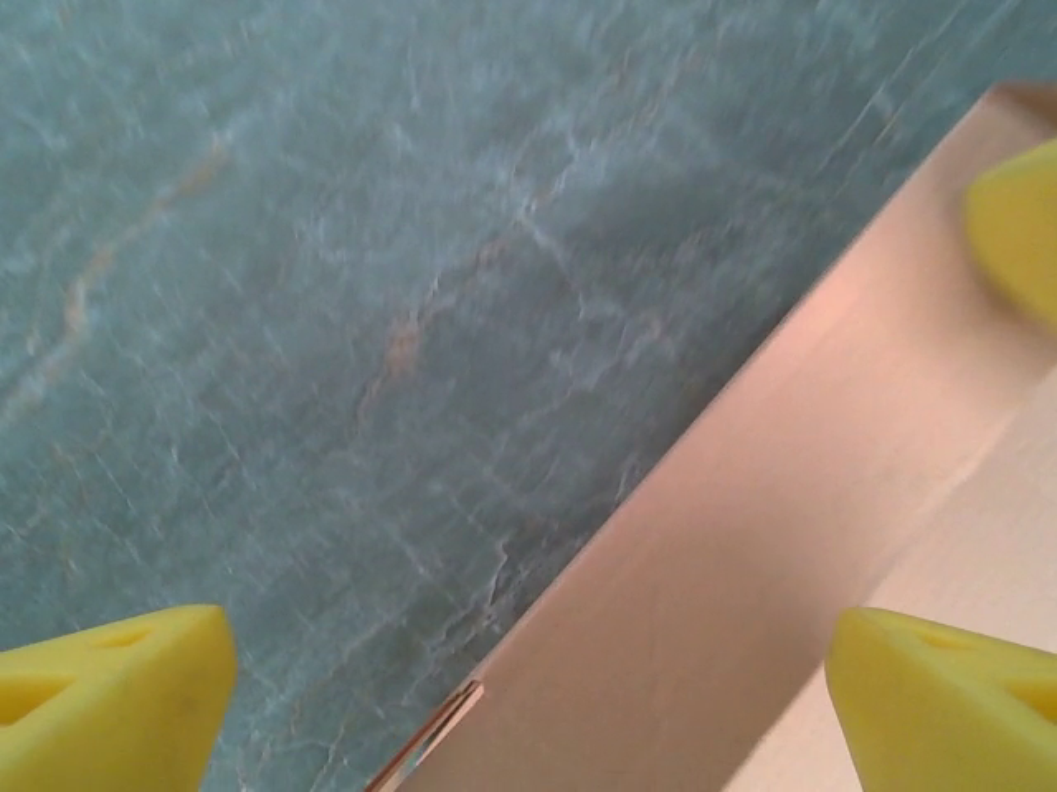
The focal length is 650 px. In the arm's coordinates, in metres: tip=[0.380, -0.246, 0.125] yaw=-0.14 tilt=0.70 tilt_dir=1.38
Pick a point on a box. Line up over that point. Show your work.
Box: at (663, 655)
Going straight down, the gripper lands at: (526, 627)
Gap right in the picture ≈ 0.022 m
Gap up in the picture ≈ -0.005 m
Picture right, in the arm's axes = (cos(yaw), sin(yaw)) = (cos(-0.14), sin(-0.14)) = (0.990, -0.140)
Picture up, in the arm's axes = (-sin(yaw), cos(yaw)) = (0.140, 0.990)
Move = gap right × picture right + gap up × picture up = 0.022 × (0.990, -0.140) + (-0.005) × (0.140, 0.990) = (0.021, -0.008) m
Target = tip + move = (0.380, -0.246) + (0.021, -0.008) = (0.401, -0.254) m
Distance to move = √(0.021² + (-0.008)²) = 0.022 m
Already lined up (within 0.02 m)? 0.022 ≥ 0.02, so no
